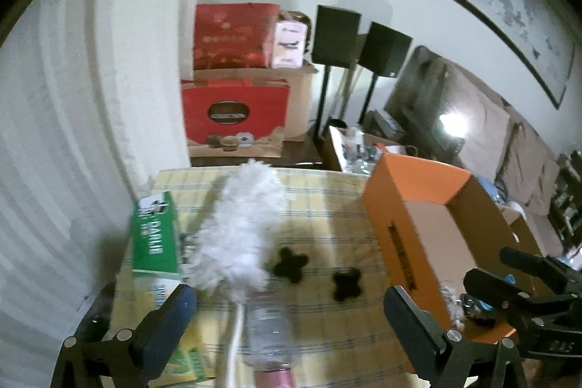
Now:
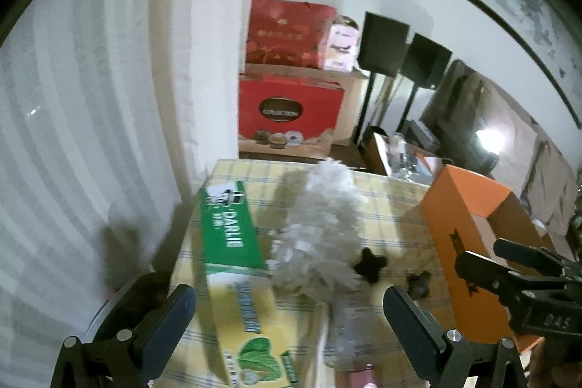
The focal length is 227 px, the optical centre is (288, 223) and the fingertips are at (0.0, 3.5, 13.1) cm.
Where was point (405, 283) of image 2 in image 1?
[332, 282]
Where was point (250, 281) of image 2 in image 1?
[165, 284]
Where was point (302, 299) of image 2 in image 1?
[222, 300]
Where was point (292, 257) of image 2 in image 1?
[201, 260]
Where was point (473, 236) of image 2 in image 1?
[407, 227]
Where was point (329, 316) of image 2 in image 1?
[244, 316]
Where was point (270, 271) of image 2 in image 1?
[184, 275]
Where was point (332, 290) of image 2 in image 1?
[243, 291]
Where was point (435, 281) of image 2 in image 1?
[373, 277]
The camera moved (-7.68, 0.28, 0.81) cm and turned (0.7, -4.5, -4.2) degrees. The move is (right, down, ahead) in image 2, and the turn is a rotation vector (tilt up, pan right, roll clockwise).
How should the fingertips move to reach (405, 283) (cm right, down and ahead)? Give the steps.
In image 1: (332, 282)
Lens distortion: too large to triangulate
Estimated depth ≈ 25.7 cm
Right of the camera ≈ 15.1 cm
Down from the camera ≈ 7.8 cm
From the fingertips = (right, down, depth) - fingertips = (15.1, 7.8, 25.7) - (0.0, 3.5, 13.1) = (15.1, 4.3, 12.6) cm
Would the fingertips close on that exact spot? no
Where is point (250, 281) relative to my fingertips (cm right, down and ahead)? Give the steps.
In image 1: (165, 284)
Lens distortion: too large to triangulate
Estimated depth ≈ 19.7 cm
Right of the camera ≈ -3.4 cm
Down from the camera ≈ 5.2 cm
From the fingertips = (right, down, depth) - fingertips = (-3.4, 5.2, 19.7) - (0.0, 3.5, 13.1) = (-3.4, 1.7, 6.6) cm
Would the fingertips close on that exact spot? no
